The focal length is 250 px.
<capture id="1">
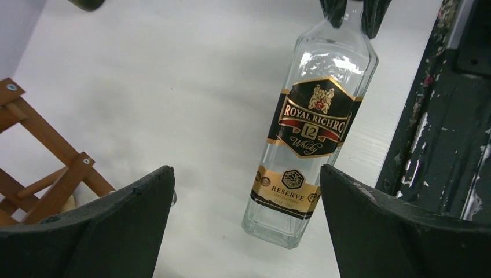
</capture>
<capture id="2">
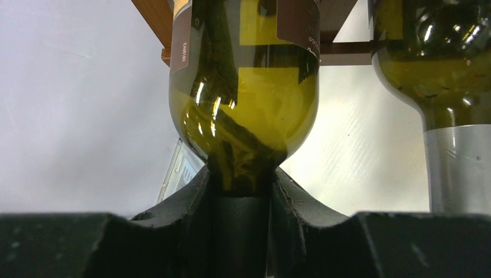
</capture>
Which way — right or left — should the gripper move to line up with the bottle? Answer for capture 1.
right
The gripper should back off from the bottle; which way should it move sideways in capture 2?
left
